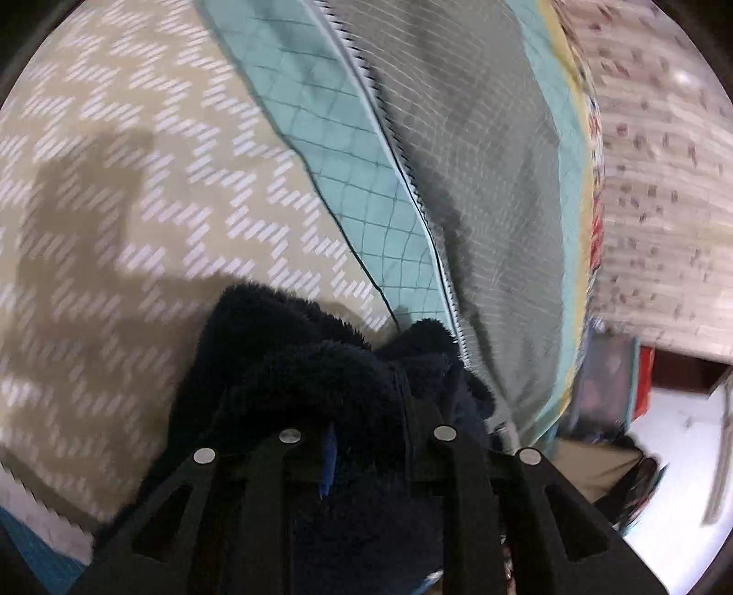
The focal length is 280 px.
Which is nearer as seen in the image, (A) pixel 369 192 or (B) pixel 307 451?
(B) pixel 307 451

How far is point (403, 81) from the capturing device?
178 millimetres

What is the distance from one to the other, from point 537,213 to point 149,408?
43.0 cm

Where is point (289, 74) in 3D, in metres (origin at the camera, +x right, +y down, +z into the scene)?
(-0.053, -0.160, 0.136)

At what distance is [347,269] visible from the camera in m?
0.196

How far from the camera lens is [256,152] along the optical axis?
0.440 ft

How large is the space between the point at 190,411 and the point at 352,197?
173mm

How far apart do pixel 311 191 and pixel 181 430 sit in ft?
0.525

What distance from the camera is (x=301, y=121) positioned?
151mm

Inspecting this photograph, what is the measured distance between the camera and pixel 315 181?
16.7 cm

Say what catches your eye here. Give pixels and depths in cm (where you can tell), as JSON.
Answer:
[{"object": "teal strip", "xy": [358, 182], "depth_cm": 19.3}, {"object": "dark navy fleece garment", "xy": [298, 357]}, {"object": "grey strip", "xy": [481, 182], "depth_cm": 25.8}, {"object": "beige chevron panel", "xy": [137, 182]}, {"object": "patterned curtain", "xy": [664, 182]}]

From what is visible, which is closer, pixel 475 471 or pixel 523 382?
pixel 475 471

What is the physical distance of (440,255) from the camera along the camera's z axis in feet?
0.935

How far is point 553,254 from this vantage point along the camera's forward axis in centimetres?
35.6

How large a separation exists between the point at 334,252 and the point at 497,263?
24.2 cm

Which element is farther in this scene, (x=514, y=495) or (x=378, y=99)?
(x=378, y=99)

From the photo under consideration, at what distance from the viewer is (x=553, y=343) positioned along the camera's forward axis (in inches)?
18.75

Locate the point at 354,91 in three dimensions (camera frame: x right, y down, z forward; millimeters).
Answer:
(-10, -170, 170)
